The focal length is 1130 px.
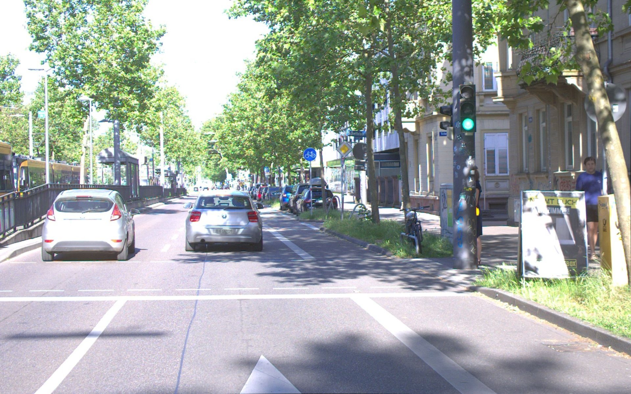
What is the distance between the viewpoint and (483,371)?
9.15 meters

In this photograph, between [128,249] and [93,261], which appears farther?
[93,261]

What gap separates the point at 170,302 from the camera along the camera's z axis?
1478cm

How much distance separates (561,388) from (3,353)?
5.01 m

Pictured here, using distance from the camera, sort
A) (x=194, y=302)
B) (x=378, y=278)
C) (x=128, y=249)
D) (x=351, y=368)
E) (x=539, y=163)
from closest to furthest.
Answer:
(x=351, y=368)
(x=194, y=302)
(x=378, y=278)
(x=128, y=249)
(x=539, y=163)

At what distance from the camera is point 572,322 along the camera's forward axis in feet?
39.1

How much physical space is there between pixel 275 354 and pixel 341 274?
9475 mm

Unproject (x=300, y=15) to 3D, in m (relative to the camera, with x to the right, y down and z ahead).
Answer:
(-0.33, -4.58, 29.31)

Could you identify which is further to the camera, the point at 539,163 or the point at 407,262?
the point at 539,163

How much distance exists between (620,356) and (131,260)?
44.1ft

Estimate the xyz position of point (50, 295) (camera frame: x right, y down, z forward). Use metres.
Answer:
(-3.68, 1.43, 15.78)

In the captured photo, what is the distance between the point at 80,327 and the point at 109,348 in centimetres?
158

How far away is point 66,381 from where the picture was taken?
28.6 ft

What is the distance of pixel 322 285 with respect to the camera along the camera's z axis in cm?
1759

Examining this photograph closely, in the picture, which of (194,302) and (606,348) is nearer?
(606,348)

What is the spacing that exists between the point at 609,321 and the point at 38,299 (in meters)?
7.67

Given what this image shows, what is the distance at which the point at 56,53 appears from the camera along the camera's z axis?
50294mm

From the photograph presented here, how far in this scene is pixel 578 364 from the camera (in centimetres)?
953

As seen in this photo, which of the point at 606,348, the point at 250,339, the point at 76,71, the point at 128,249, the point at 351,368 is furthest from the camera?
the point at 76,71

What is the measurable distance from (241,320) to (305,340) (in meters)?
1.99

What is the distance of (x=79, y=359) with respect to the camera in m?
9.87

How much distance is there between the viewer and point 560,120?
1318 inches

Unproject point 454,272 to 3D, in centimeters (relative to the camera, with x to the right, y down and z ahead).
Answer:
(244, 137, 1957)
